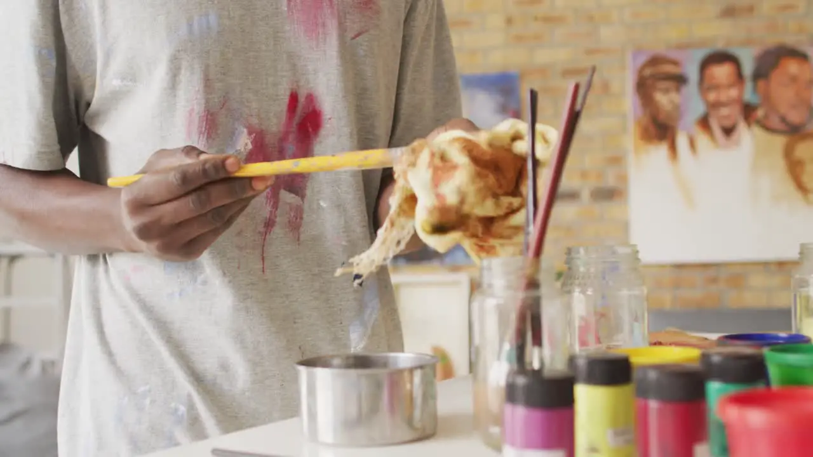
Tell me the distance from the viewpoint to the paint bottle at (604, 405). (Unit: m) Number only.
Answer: 0.912
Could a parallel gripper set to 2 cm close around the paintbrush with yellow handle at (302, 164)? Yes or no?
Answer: yes
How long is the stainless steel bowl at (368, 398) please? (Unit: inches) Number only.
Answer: 4.0
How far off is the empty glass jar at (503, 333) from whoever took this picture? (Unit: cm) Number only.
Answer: 103.6
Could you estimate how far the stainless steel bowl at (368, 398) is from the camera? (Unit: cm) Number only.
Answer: 103.2
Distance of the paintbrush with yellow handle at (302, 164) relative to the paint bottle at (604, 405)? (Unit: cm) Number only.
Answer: 32.0
